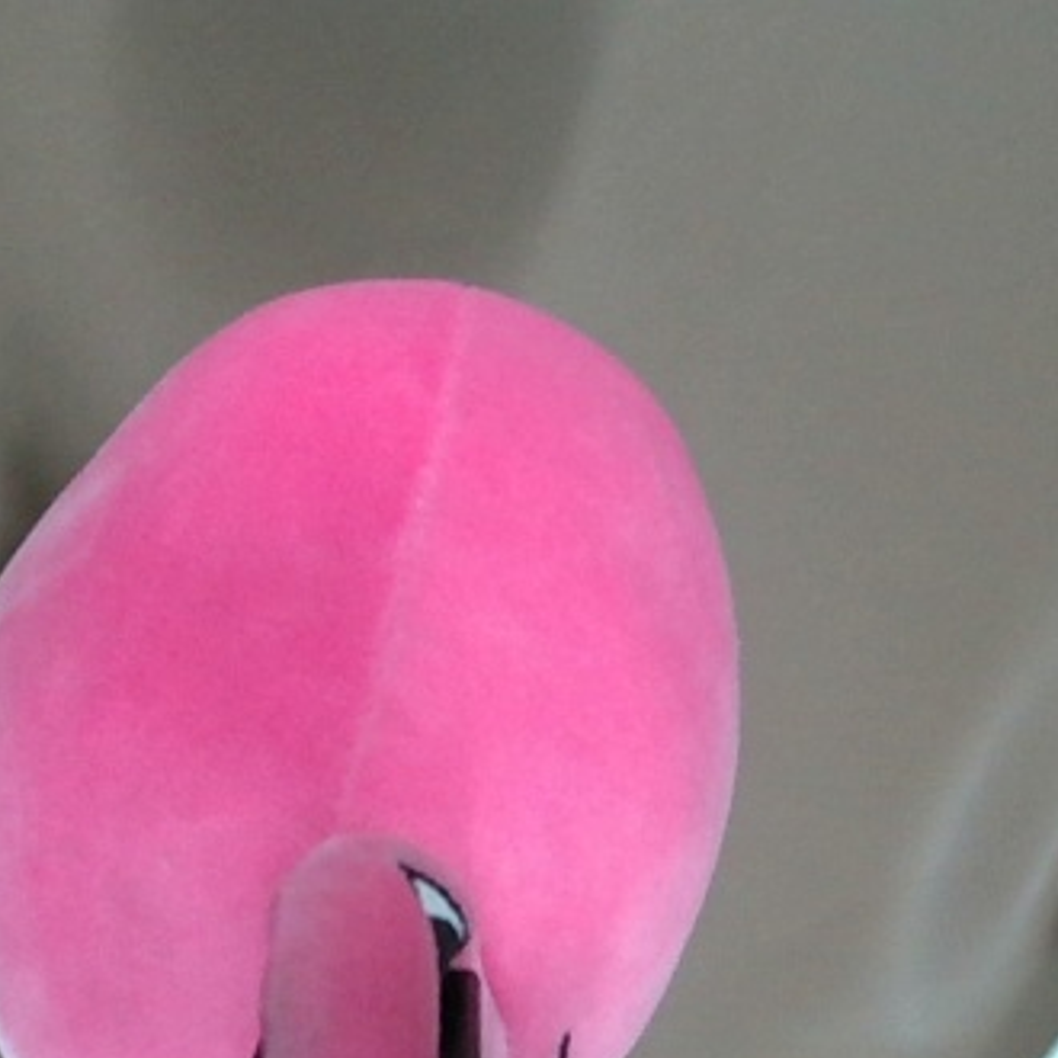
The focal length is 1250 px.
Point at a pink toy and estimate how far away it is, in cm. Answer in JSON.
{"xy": [379, 604], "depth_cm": 17.6}
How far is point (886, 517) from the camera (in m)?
0.530
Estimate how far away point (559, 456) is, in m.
0.197
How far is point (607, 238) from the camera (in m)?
0.470
